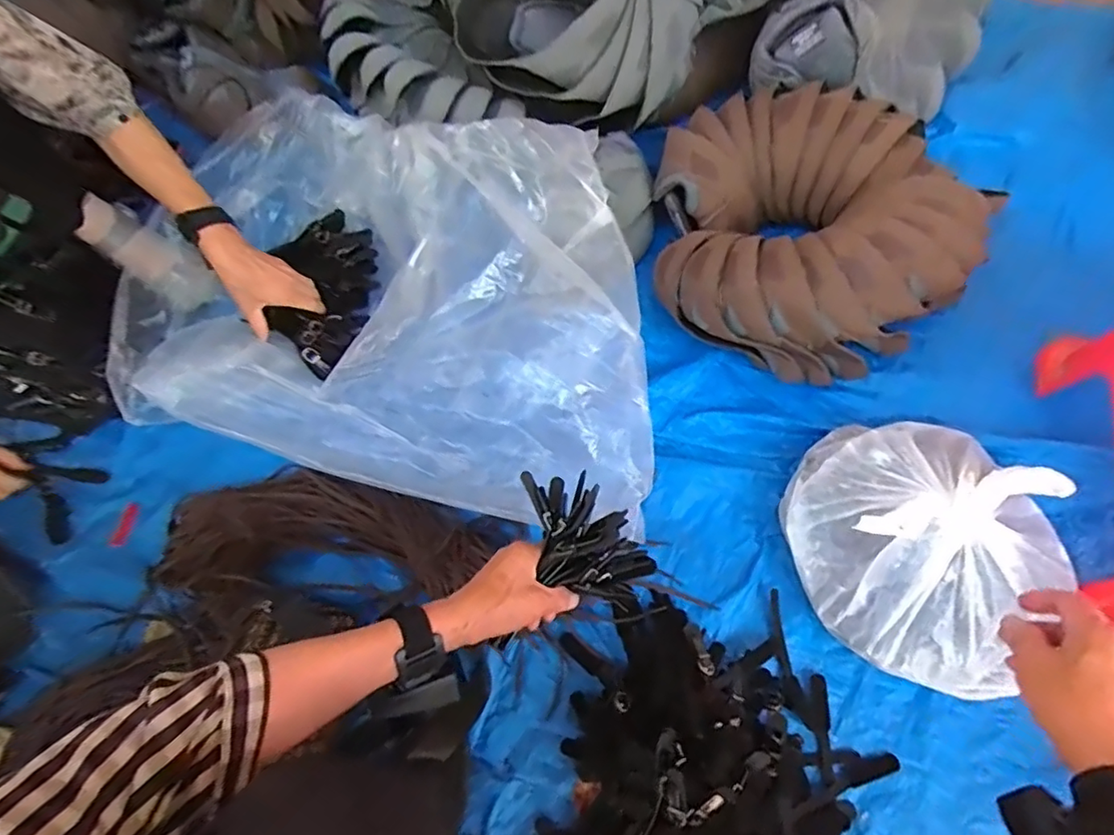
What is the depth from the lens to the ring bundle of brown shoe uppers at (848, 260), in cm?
71.9
